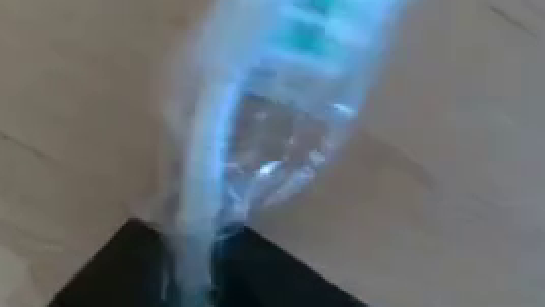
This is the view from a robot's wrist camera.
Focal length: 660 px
**Question:** Point (539, 33) — depth?
(A) 18 cm
(B) 10 cm
**Answer:** B

**Question:** Quick one: depth of point (177, 33)?
(A) 10 cm
(B) 6 cm
(C) 2 cm
(D) 3 cm
**Answer:** A

**Question:** i need the depth for point (198, 303)
(A) 18 cm
(B) 5 cm
(C) 34 cm
(D) 10 cm
**Answer:** D

**Question:** What's the camera depth reading for point (318, 208)?
(A) 5 cm
(B) 10 cm
**Answer:** B

**Question:** Given 17 cm, is point (222, 285) nearer the camera than that?
(A) Yes
(B) No
**Answer:** A

**Question:** Give the depth of point (399, 285) relative to the camera.
(A) 7 cm
(B) 11 cm
(C) 4 cm
**Answer:** B

